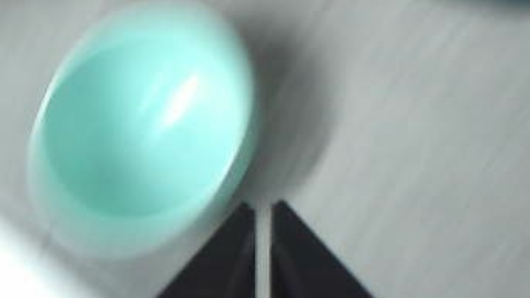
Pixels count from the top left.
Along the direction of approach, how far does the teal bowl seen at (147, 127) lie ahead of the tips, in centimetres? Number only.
25.6
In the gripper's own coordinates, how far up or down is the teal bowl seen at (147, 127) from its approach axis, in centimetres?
down 11.0
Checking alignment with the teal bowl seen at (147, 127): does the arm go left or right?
left
